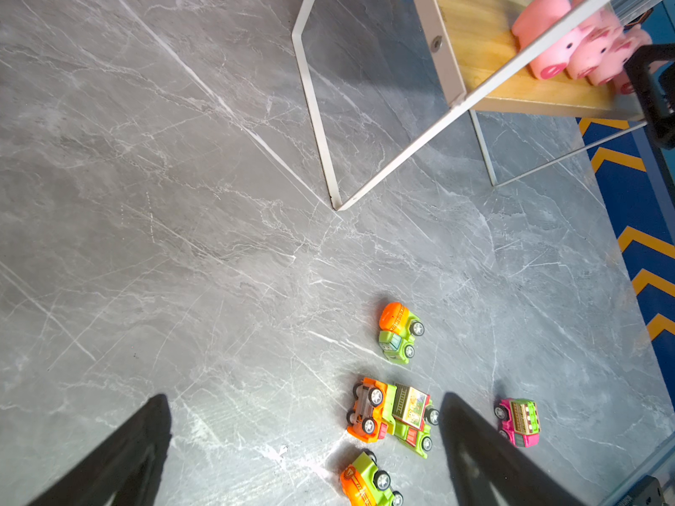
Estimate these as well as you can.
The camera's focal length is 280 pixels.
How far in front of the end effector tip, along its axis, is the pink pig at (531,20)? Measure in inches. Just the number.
6.7

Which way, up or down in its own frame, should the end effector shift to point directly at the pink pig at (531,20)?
up

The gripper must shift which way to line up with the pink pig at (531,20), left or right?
right

